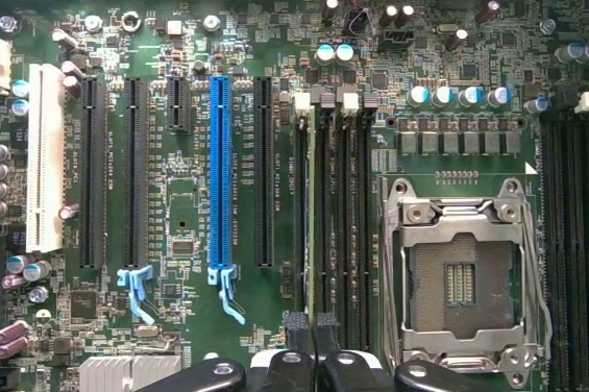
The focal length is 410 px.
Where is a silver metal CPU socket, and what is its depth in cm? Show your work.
Location: (462, 276)
Edge pixels: (382, 283), (540, 283)
Span in the image = 540 − 382 = 158 px
Physical span ≈ 7.9 cm
Distance from the camera = focal length × physical span / span in the image = 410 × 7.9 / 158 = 20.5 cm
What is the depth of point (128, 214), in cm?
19.3
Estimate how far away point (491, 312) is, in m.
0.20
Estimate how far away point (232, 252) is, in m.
0.20
